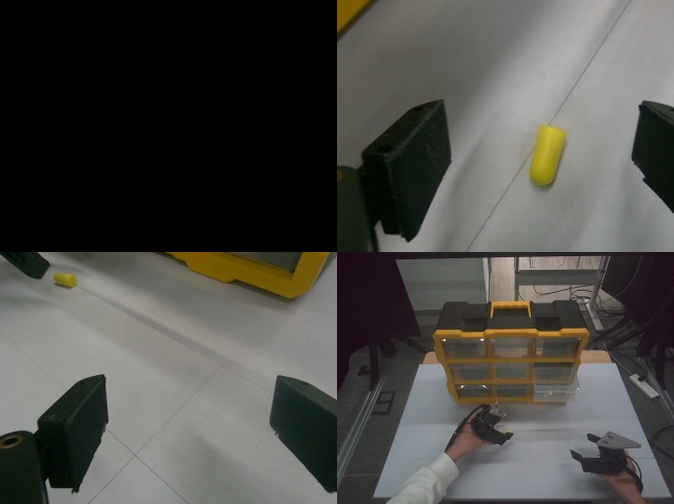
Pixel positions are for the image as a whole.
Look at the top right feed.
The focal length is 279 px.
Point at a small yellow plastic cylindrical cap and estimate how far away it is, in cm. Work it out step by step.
Position in the image: (547, 155)
Opposite edges: (539, 186), (554, 126)
Span in the image = √((554 - 539)² + (186 - 126)²) = 62 px
Physical span ≈ 2.6 cm
Depth = focal length · physical span / span in the image = 279 · 2.6 / 62 = 11.7 cm
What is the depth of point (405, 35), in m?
0.14
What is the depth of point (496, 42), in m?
0.14
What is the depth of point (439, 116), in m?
0.10
